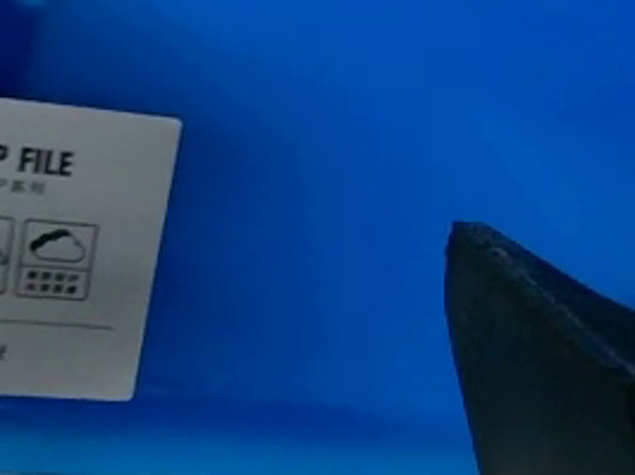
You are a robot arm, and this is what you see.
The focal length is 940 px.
Operator: I'd like the distance from the camera to the spot at 464,3. A rough figure will do.
Robot: 21 cm
Operator: Now determine: the spot at 266,406 or the spot at 550,435, which is farther from the camera?
Robot: the spot at 266,406
Operator: how much deeper in the frame is the spot at 34,364 than the spot at 588,335
A rough figure will do.
Robot: 11 cm
